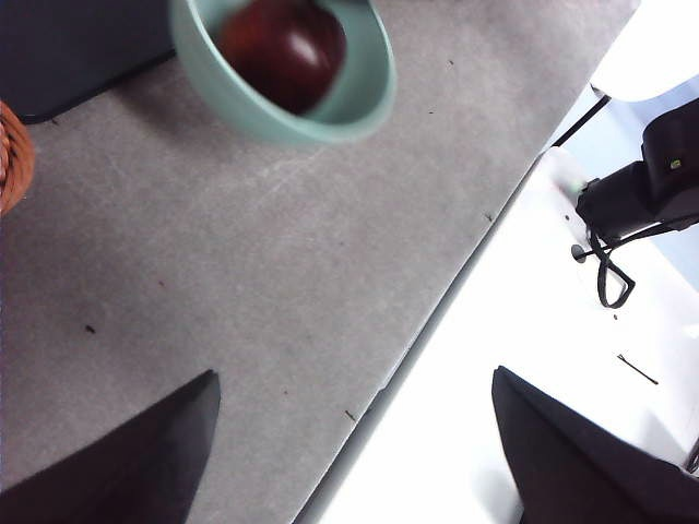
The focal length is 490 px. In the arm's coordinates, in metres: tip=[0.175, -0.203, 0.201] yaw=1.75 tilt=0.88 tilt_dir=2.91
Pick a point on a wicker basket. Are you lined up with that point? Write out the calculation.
Wicker basket: pixel (15, 142)
Where the gripper would land, going straight down: (218, 442)
Offset right in the image ≈ -0.113 m
Offset up in the image ≈ 0.112 m
Image right, in the arm's axes = (cos(yaw), sin(yaw)) = (cos(1.75), sin(1.75)) = (-0.178, 0.984)
Image up, in the arm's axes = (-sin(yaw), cos(yaw)) = (-0.984, -0.178)
Move = offset right × image right + offset up × image up = -0.113 × (-0.178, 0.984) + 0.112 × (-0.984, -0.178) = (-0.090, -0.131) m
New position = tip + move = (0.175, -0.203) + (-0.090, -0.131) = (0.085, -0.334) m
Length of the move = √((-0.090)² + (-0.131)²) = 0.159 m
Lined up (within 0.02 m)? 0.159 ≥ 0.02, so no
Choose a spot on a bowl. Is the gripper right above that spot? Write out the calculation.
Bowl: pixel (355, 108)
Where the gripper would land, going straight down: (218, 442)
Offset right in the image ≈ 0.046 m
Offset up in the image ≈ 0.185 m
Image right, in the arm's axes = (cos(yaw), sin(yaw)) = (cos(1.75), sin(1.75)) = (-0.178, 0.984)
Image up, in the arm's axes = (-sin(yaw), cos(yaw)) = (-0.984, -0.178)
Move = offset right × image right + offset up × image up = 0.046 × (-0.178, 0.984) + 0.185 × (-0.984, -0.178) = (-0.190, 0.012) m
New position = tip + move = (0.175, -0.203) + (-0.190, 0.012) = (-0.015, -0.191) m
Length of the move = √((-0.190)² + 0.012²) = 0.190 m
Lined up (within 0.02 m)? 0.190 ≥ 0.02, so no
